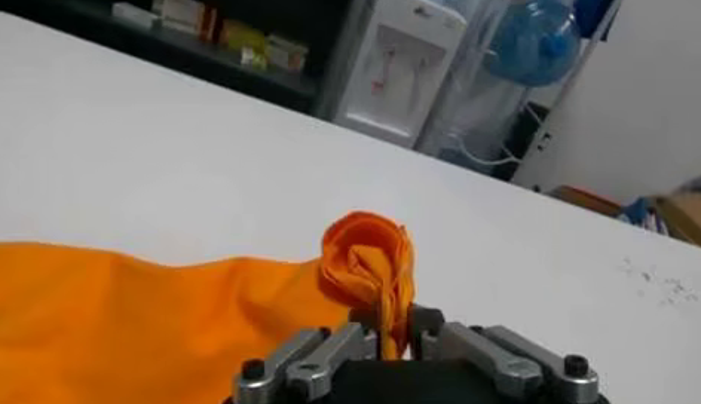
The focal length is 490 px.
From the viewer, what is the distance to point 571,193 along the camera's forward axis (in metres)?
2.23

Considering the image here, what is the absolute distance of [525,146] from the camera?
6.199 feet

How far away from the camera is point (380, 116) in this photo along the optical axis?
5.542 feet

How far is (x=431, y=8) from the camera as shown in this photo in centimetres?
148.3

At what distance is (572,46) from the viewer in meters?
1.47

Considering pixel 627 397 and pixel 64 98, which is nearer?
pixel 627 397

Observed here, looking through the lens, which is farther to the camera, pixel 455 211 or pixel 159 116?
pixel 455 211

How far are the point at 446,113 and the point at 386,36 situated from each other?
1.982ft

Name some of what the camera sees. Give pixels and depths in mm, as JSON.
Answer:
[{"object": "T-shirt", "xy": [89, 337], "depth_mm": 267}]

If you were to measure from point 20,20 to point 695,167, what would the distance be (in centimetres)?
256.7

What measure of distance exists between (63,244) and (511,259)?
1.360 ft

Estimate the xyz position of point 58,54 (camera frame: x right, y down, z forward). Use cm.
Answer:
(-31.6, -16.0, 54.2)

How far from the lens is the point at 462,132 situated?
2098 millimetres

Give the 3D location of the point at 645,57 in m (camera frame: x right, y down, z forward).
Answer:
(1.216, -0.597, 1.934)

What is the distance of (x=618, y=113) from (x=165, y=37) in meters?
1.84

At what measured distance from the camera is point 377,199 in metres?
0.53

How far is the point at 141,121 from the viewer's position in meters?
0.49

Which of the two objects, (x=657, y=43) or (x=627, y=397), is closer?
(x=627, y=397)
